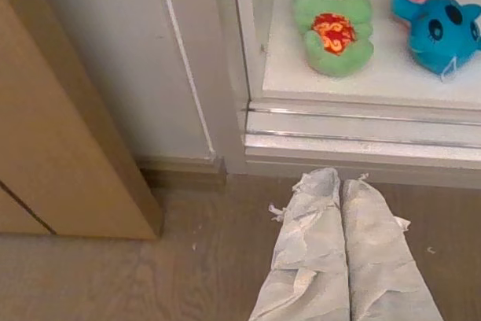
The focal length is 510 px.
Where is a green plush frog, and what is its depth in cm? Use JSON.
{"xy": [333, 12], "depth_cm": 76.8}
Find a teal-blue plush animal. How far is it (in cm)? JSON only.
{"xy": [445, 33], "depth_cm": 73.3}
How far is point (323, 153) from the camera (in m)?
0.762
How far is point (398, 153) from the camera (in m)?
0.753
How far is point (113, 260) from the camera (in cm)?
75.5
